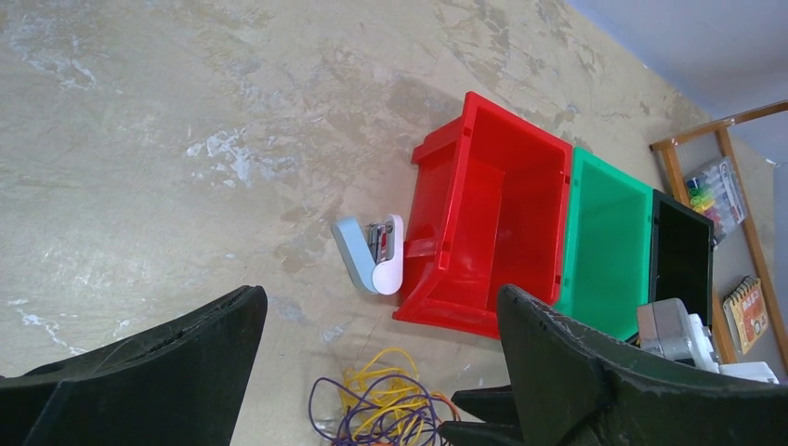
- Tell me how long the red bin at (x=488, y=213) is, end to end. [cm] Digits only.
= 18.6
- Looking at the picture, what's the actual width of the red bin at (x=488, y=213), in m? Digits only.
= 0.129
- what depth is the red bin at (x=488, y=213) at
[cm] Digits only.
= 40.1
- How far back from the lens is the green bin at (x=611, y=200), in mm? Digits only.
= 429
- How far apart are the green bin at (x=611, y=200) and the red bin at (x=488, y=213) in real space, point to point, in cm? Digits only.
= 14.4
